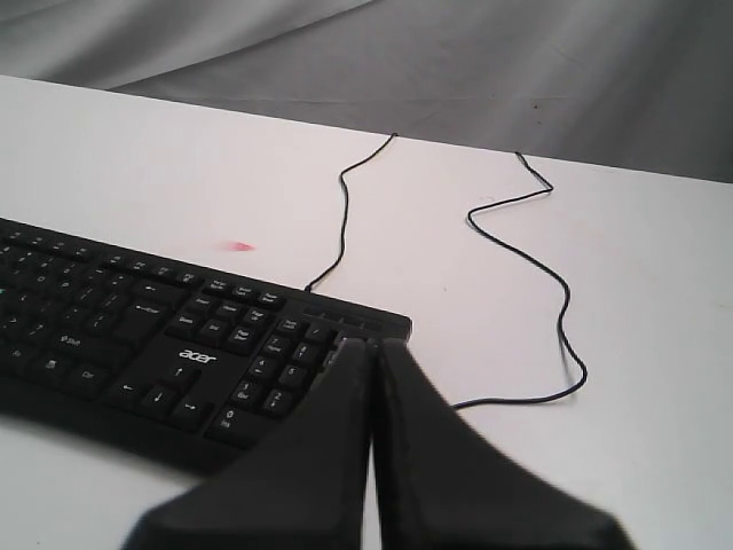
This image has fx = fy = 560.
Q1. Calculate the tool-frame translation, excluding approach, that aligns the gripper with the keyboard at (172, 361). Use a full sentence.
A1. The alignment correction needed for the keyboard at (172, 361) in the gripper's own frame is 11 centimeters to the left and 10 centimeters down.

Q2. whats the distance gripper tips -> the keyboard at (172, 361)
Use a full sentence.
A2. The separation between the fingertips and the keyboard at (172, 361) measures 24 centimeters.

